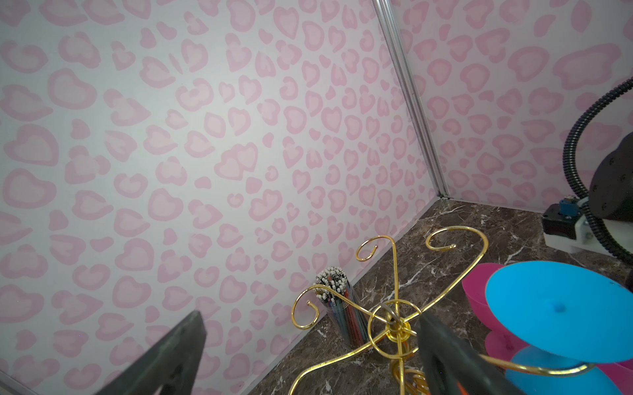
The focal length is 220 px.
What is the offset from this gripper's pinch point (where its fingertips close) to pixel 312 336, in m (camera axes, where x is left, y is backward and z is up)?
(-0.013, -0.550, -0.328)

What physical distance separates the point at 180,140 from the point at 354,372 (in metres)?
0.65

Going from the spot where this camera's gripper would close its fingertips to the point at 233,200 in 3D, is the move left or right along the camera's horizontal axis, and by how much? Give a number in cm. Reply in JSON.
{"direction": "left", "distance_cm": 19.5}

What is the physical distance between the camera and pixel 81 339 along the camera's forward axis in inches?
18.63

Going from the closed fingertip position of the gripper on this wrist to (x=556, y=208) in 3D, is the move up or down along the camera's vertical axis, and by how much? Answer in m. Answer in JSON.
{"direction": "up", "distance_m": 0.037}

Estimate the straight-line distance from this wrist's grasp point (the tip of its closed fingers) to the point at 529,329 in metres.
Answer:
0.16

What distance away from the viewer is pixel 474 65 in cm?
59.4

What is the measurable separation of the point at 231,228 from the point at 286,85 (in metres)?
0.39

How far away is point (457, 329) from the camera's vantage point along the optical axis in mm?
475

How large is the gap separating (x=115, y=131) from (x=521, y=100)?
0.96 meters

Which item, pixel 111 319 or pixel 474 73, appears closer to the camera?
pixel 111 319

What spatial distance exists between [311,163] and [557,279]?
0.55 metres

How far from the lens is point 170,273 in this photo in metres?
0.54

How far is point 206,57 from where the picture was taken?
52.6 centimetres

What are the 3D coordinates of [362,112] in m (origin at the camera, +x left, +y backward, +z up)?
(-0.174, -0.711, 0.255)

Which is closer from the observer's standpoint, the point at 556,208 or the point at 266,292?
the point at 556,208

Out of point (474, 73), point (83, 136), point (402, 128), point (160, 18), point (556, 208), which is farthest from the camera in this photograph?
point (402, 128)

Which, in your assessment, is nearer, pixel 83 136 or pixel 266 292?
pixel 83 136

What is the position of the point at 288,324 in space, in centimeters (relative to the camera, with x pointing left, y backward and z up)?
(6.0, -67.6, -36.2)

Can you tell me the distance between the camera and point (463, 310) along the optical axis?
49.8 centimetres

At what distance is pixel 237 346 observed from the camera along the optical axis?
61.7 centimetres

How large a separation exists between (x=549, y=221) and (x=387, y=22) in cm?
67.2

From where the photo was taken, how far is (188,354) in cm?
8.3

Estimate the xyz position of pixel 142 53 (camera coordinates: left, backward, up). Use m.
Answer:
(0.355, -0.476, 0.291)

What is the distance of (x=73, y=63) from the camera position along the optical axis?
43.3 cm

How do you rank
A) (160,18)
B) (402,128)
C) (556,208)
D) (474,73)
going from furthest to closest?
(402,128) > (474,73) > (160,18) > (556,208)

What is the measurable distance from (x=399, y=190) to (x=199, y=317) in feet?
2.68
